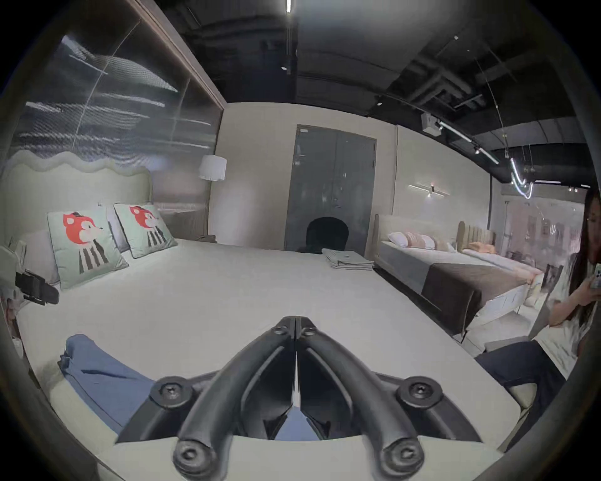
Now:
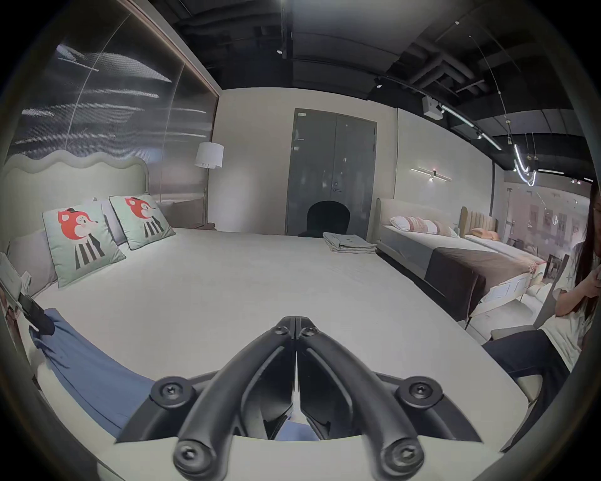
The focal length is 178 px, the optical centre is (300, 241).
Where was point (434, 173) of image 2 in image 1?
[432, 189]
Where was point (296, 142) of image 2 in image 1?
[297, 157]
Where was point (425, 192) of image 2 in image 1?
[423, 207]
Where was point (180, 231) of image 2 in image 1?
[182, 242]
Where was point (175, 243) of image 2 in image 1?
[178, 254]
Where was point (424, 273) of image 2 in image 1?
[421, 288]
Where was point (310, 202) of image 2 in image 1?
[310, 218]
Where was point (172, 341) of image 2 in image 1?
[178, 349]
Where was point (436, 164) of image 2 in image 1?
[434, 179]
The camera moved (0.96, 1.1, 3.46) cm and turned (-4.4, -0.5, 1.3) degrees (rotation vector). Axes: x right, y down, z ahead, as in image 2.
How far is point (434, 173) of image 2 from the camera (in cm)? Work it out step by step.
Match in image 1: (432, 189)
Lens distortion: too large to triangulate
Depth by eye ≈ 272.4 cm
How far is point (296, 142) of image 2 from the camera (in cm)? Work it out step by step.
Match in image 1: (297, 157)
Lens distortion: too large to triangulate
Depth by eye ≈ 259.4 cm
